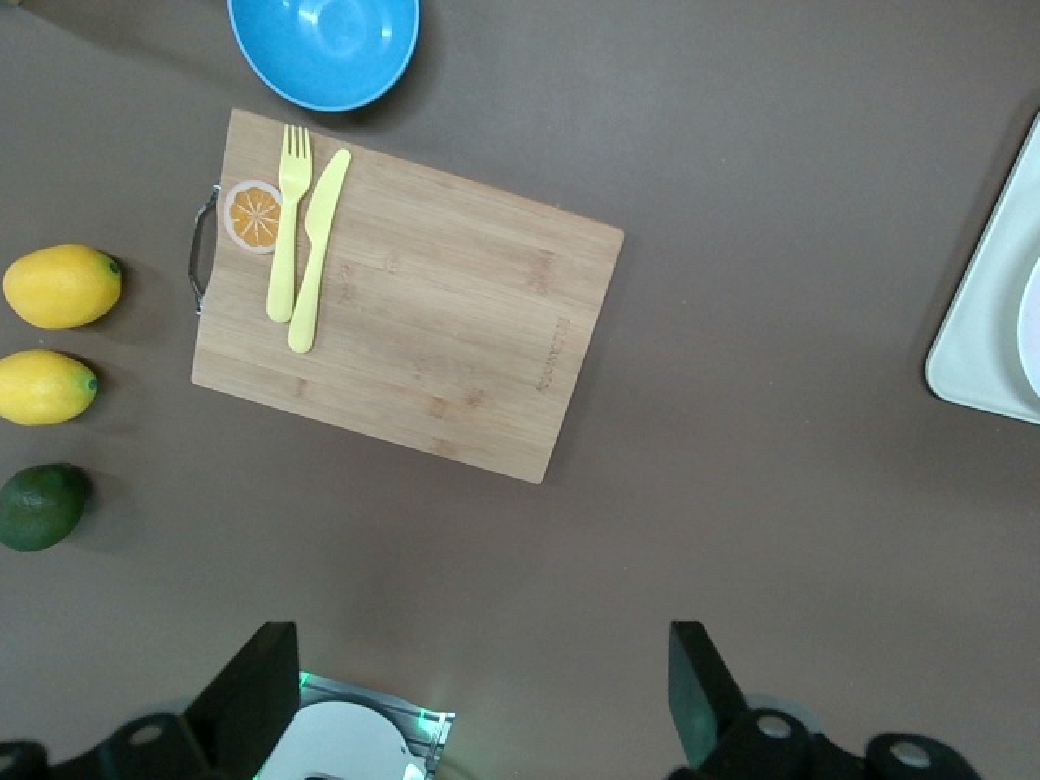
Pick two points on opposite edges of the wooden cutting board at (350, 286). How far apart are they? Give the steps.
Physical size ~ 32.5 cm
Edge pixels: (216, 246), (583, 356)
Size in the image = sqrt((583 - 216)**2 + (356 - 246)**2) = 383 px
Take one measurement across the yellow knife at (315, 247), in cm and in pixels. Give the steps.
Physical size ~ 16.6 cm
Edge pixels: (295, 349), (334, 155)
Size in the image = sqrt((334 - 295)**2 + (349 - 155)**2) = 198 px
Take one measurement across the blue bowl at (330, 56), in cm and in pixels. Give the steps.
Physical size ~ 12.0 cm
Edge pixels: (246, 56), (411, 56)
Size in the image = 411 - 246 = 165 px
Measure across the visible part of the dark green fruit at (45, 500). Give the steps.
Physical size ~ 7.3 cm
Edge pixels: (45, 465), (45, 546)
Size in the image = 546 - 465 = 81 px
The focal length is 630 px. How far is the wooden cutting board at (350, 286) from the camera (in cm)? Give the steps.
Distance from the camera = focal length * physical size / size in the image = 630 * 32.5 / 383 = 53.5 cm
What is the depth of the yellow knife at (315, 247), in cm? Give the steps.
Distance from the camera = focal length * physical size / size in the image = 630 * 16.6 / 198 = 52.8 cm
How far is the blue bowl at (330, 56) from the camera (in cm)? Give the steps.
Distance from the camera = focal length * physical size / size in the image = 630 * 12.0 / 165 = 45.8 cm
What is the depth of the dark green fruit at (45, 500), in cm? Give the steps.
Distance from the camera = focal length * physical size / size in the image = 630 * 7.3 / 81 = 56.8 cm
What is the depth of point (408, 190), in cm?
51.3
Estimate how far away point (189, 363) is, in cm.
57.0
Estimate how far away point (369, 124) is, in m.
0.510
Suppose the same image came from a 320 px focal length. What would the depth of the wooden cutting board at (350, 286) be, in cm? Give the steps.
Distance from the camera = focal length * physical size / size in the image = 320 * 32.5 / 383 = 27.2 cm
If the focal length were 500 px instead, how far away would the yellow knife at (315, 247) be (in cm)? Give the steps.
Distance from the camera = focal length * physical size / size in the image = 500 * 16.6 / 198 = 41.9 cm
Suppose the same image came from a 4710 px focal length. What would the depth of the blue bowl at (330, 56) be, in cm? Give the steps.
Distance from the camera = focal length * physical size / size in the image = 4710 * 12.0 / 165 = 342.5 cm
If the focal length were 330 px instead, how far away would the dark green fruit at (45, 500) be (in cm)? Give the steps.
Distance from the camera = focal length * physical size / size in the image = 330 * 7.3 / 81 = 29.7 cm
